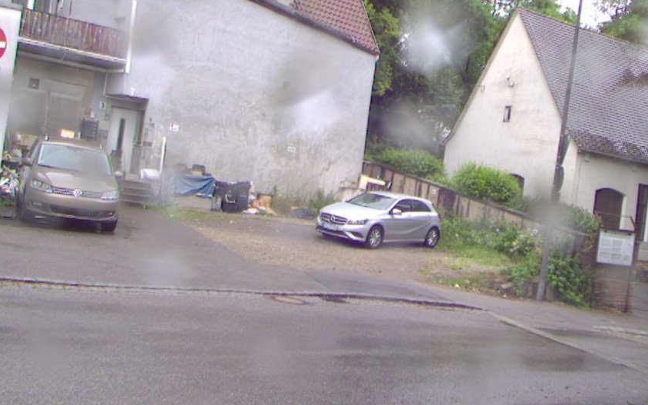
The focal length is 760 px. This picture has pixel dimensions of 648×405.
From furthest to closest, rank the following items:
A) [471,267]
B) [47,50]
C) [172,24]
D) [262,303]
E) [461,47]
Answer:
[461,47] > [172,24] > [47,50] > [471,267] > [262,303]

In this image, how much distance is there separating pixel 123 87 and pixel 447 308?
1479cm

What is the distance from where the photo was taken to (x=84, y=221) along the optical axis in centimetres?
1497

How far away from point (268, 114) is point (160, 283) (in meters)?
16.5

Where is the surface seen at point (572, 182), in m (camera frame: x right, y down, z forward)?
(9.95, -0.77, 29.82)

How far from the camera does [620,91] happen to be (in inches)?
1334

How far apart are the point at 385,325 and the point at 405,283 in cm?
575

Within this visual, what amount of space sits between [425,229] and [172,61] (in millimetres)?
10233

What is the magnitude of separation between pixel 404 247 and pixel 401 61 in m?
32.1

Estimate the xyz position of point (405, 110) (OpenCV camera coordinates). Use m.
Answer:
(5.59, -6.02, 50.99)

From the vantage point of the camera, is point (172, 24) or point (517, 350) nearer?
point (517, 350)

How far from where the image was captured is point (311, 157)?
91.3 ft

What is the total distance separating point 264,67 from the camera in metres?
26.8

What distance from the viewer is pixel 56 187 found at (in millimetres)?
14871

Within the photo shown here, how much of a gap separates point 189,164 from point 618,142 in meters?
17.9

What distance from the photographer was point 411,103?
50852 mm

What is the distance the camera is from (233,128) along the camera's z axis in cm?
2645

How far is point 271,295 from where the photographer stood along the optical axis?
1199 centimetres

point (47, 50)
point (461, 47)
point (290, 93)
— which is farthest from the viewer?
point (461, 47)

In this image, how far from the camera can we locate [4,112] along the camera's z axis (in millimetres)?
14205

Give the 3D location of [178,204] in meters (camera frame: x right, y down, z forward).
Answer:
(-4.33, 0.05, 23.01)

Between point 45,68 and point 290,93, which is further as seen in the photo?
point 290,93

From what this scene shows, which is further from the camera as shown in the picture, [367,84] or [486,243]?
[367,84]
